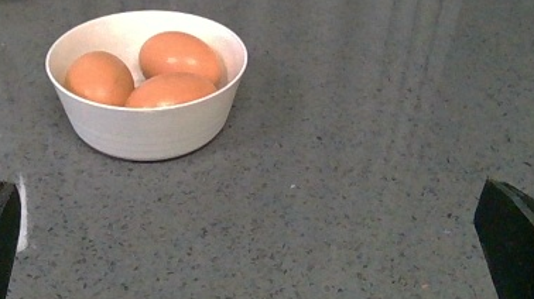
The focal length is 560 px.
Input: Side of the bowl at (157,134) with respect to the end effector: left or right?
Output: left
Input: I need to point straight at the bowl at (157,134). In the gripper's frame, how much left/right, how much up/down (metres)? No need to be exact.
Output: left: 0.03, down: 0.11
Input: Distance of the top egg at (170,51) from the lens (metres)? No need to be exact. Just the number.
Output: 0.35
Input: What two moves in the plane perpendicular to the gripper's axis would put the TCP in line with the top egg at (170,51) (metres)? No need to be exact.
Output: left: 0.02, down: 0.10
